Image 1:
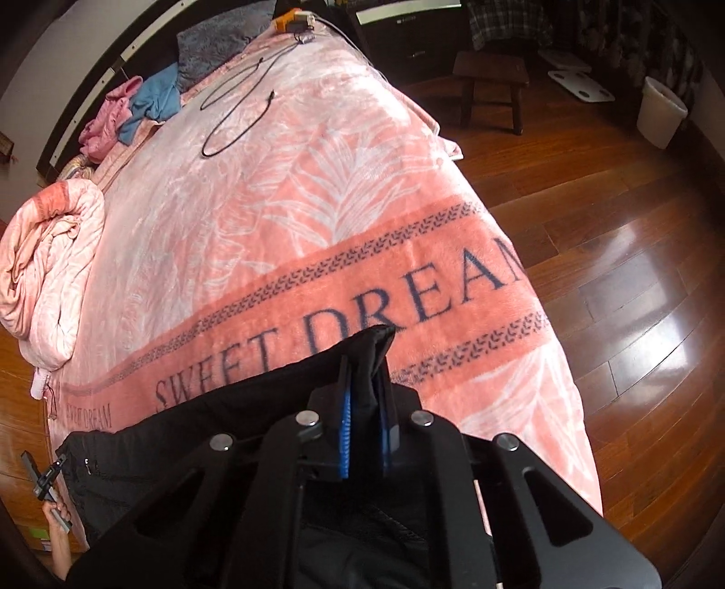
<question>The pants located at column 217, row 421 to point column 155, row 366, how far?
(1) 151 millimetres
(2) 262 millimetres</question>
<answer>(1) 151 millimetres</answer>
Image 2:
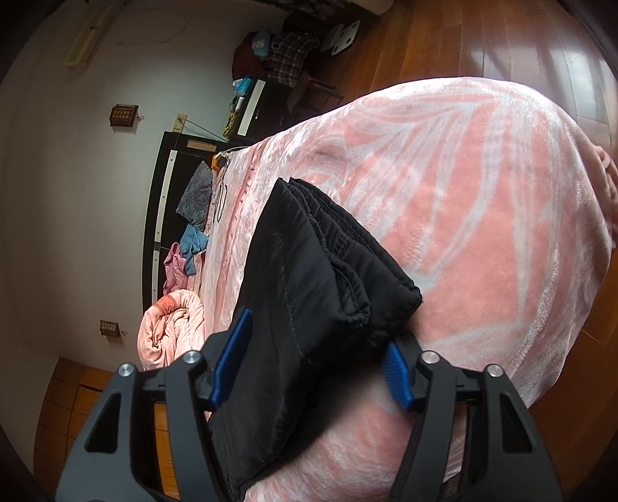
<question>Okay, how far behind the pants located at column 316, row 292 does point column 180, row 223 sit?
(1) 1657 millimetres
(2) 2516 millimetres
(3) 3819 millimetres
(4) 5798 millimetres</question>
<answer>(1) 1657 millimetres</answer>
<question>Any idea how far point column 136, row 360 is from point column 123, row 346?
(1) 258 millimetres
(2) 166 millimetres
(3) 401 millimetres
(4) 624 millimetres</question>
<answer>(1) 258 millimetres</answer>
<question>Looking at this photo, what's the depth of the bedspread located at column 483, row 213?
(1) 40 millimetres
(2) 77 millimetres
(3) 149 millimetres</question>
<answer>(2) 77 millimetres</answer>
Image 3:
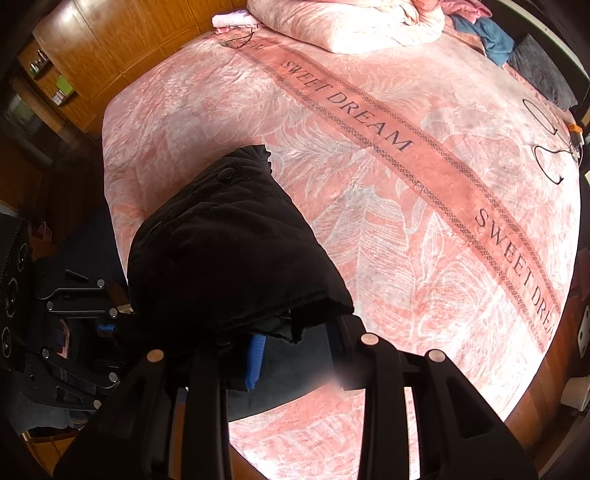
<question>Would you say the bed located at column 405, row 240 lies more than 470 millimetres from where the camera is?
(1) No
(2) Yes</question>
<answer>(1) No</answer>
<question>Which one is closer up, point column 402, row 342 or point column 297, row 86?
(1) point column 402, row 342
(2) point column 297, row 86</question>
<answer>(1) point column 402, row 342</answer>
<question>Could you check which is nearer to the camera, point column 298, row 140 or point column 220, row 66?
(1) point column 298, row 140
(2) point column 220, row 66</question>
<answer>(1) point column 298, row 140</answer>
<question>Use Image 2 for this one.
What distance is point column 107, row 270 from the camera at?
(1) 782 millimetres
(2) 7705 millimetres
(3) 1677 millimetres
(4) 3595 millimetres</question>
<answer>(3) 1677 millimetres</answer>
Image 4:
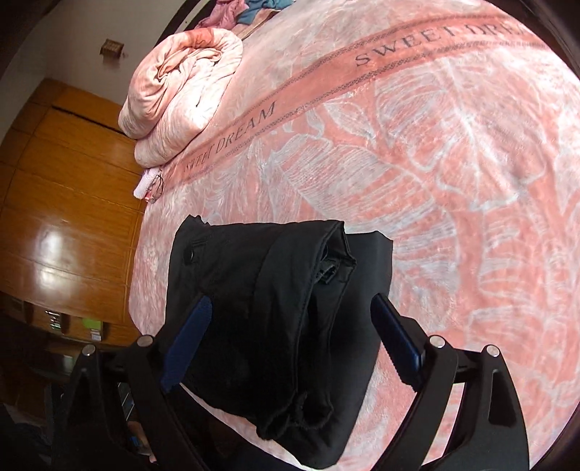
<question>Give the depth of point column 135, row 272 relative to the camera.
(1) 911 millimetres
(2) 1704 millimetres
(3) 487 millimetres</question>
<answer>(1) 911 millimetres</answer>
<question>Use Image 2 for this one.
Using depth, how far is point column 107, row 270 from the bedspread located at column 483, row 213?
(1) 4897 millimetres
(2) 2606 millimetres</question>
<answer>(2) 2606 millimetres</answer>
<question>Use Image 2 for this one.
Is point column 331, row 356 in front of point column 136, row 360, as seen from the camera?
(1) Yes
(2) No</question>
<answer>(1) Yes</answer>
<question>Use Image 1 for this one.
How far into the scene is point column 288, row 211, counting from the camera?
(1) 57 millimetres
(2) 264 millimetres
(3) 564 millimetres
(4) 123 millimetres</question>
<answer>(2) 264 millimetres</answer>
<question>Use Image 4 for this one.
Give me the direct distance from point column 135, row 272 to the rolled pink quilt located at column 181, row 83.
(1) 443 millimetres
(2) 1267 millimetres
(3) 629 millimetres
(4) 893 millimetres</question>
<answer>(4) 893 millimetres</answer>
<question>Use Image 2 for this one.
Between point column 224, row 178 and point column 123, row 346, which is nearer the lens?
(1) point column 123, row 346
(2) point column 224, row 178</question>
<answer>(2) point column 224, row 178</answer>
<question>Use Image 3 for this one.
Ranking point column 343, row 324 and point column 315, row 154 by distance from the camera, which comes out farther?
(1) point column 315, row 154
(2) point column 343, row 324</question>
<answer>(1) point column 315, row 154</answer>
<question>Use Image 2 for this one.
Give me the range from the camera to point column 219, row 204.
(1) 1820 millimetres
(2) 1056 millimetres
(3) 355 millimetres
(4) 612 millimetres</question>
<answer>(2) 1056 millimetres</answer>
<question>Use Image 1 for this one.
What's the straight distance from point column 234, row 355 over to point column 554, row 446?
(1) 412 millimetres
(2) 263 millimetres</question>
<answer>(2) 263 millimetres</answer>
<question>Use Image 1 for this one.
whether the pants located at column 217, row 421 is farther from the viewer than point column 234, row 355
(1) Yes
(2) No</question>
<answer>(2) No</answer>
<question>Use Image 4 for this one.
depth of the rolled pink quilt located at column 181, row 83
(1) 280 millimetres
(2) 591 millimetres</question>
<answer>(2) 591 millimetres</answer>
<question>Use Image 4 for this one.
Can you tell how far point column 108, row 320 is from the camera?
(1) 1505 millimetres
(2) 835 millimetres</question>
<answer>(1) 1505 millimetres</answer>
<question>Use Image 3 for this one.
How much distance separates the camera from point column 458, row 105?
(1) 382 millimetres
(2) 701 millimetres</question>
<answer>(1) 382 millimetres</answer>
